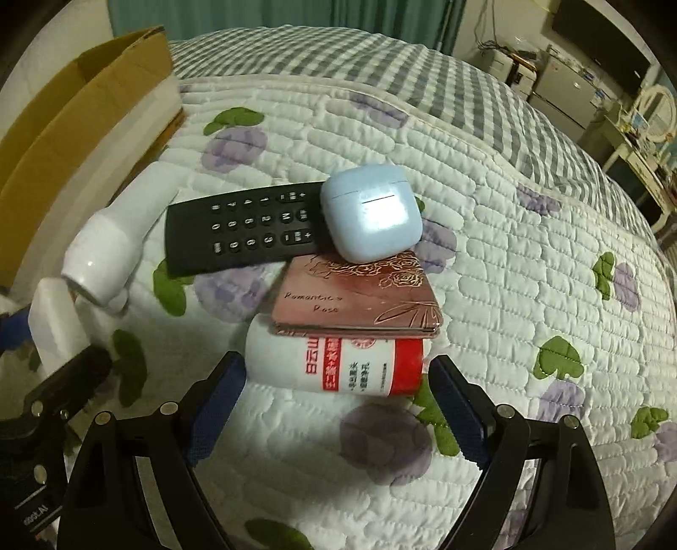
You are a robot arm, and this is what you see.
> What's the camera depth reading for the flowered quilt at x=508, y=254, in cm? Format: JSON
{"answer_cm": 14.5}
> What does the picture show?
A gripper reaches over a quilted floral bedspread where a remote, a light blue case, a pinkish-brown item and a white container are piled together.
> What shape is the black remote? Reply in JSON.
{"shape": "rectangular"}
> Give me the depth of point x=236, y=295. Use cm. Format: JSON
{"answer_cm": 13.5}
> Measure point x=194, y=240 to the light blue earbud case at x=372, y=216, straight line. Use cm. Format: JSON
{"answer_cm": 9.4}
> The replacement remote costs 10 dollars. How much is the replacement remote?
The replacement remote costs 10 dollars.
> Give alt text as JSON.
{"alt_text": "Small household items stacked on a floral quilt between two black gripper fingers, with a cardboard box nearby"}
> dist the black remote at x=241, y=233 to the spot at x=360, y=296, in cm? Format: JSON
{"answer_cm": 7.0}
